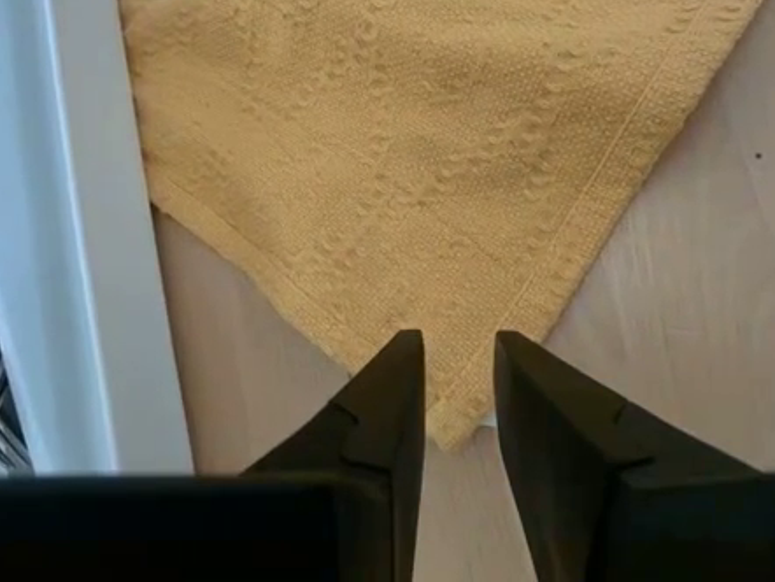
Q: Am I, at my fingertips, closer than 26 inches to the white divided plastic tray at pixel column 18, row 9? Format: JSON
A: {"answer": true}
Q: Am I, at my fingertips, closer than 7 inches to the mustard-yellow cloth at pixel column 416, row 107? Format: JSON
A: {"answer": true}
